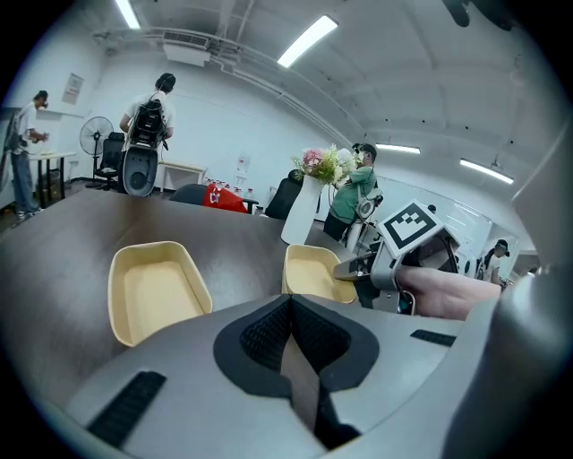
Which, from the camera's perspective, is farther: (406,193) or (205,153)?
(406,193)

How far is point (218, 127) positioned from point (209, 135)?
0.249 m

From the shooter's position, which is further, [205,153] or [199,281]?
[205,153]

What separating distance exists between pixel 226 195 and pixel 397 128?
453.3cm

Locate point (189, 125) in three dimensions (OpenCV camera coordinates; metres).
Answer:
(-1.930, -2.019, 1.943)

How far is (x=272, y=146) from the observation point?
9.500 feet

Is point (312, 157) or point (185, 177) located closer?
point (312, 157)

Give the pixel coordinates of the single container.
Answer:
[153, 291]

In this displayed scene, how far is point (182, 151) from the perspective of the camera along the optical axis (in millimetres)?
2087

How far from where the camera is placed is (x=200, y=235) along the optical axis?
319mm

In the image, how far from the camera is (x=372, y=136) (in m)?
3.460

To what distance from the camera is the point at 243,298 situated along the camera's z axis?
0.207 meters

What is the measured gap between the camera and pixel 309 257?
0.317 metres

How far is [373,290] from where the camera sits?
0.566 feet

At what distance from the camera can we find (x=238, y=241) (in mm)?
364

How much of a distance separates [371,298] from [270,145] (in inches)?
134.62

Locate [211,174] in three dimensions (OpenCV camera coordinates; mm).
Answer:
(-1597, -1137, 2547)

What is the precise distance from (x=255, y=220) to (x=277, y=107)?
3.406 meters
